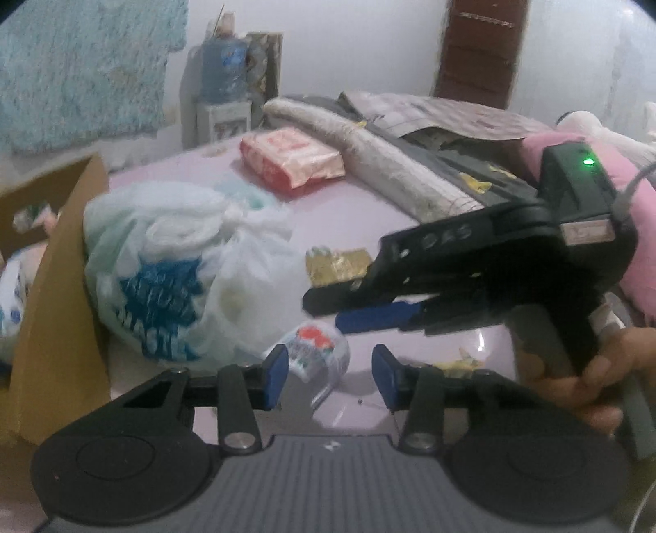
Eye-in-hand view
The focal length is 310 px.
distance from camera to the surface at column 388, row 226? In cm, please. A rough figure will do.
38 centimeters.
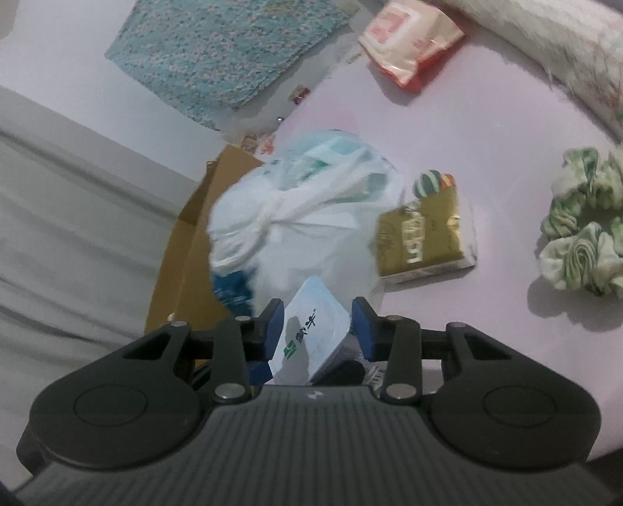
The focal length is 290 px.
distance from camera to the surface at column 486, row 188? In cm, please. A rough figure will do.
20 centimeters.
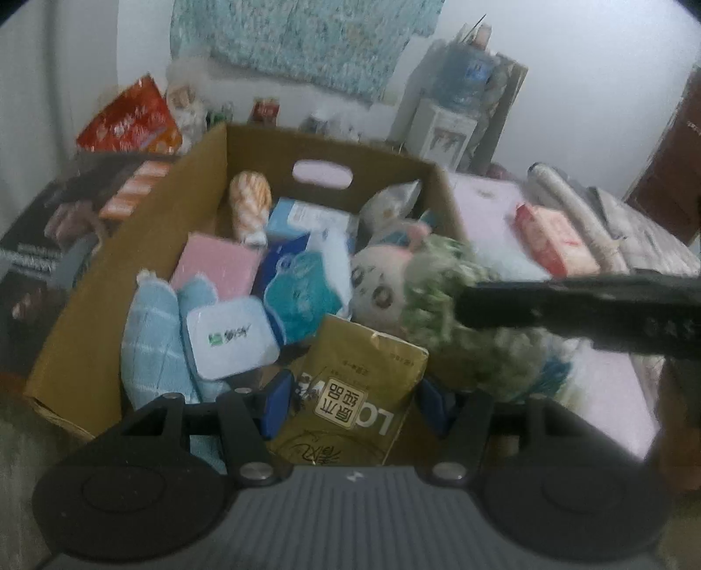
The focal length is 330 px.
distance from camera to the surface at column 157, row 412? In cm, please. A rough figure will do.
8 centimeters.
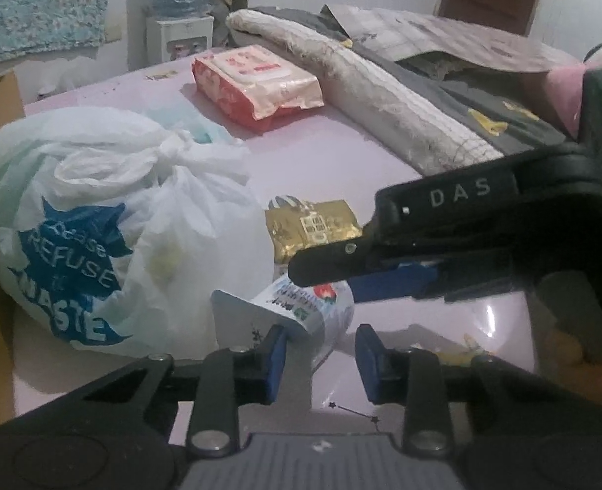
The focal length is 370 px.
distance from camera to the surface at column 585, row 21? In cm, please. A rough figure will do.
147 centimeters.
